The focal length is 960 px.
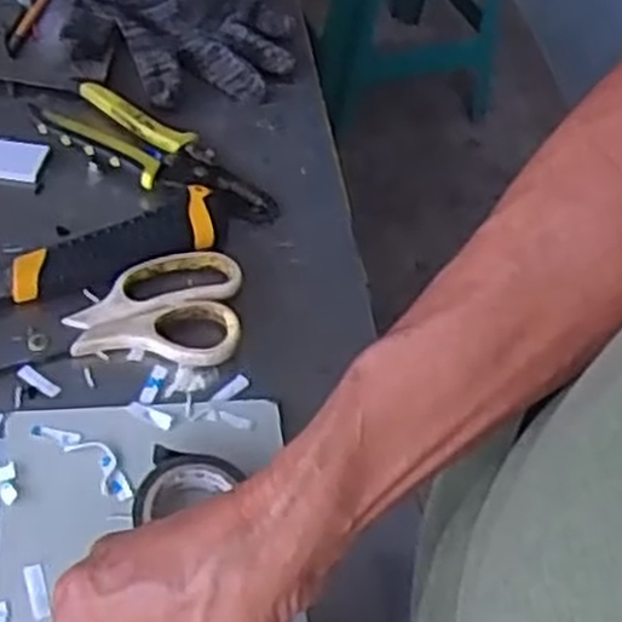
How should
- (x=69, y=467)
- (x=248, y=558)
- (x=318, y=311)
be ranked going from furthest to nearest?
(x=318, y=311) → (x=69, y=467) → (x=248, y=558)

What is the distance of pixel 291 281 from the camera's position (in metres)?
0.57

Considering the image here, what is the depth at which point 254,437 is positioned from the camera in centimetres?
49.3

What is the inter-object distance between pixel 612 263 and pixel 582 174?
0.109 feet

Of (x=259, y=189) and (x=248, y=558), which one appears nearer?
(x=248, y=558)

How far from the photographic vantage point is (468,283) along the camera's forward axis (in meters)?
0.35

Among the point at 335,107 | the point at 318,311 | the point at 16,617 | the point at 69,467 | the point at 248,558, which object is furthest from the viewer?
the point at 335,107

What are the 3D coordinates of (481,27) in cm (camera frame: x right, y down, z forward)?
(32.8, -54.6, 181.4)

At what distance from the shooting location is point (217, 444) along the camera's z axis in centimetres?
48.4

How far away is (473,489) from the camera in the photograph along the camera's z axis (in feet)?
1.26

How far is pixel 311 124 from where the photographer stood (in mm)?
666

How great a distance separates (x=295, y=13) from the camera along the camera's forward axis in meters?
0.75

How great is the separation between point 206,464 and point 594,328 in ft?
0.66

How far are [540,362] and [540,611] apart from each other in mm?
113

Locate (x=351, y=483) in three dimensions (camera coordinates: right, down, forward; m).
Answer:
(0.014, 0.059, 0.342)

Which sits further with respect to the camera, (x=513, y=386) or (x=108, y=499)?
(x=108, y=499)

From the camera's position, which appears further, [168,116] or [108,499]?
[168,116]

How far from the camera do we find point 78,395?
19.94 inches

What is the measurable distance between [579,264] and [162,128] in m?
0.36

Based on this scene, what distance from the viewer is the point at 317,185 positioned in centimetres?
62.4

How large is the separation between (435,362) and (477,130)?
1613 mm

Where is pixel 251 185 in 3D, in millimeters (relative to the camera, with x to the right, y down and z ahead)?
(-39, -81, 614)

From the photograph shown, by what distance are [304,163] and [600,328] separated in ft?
1.05
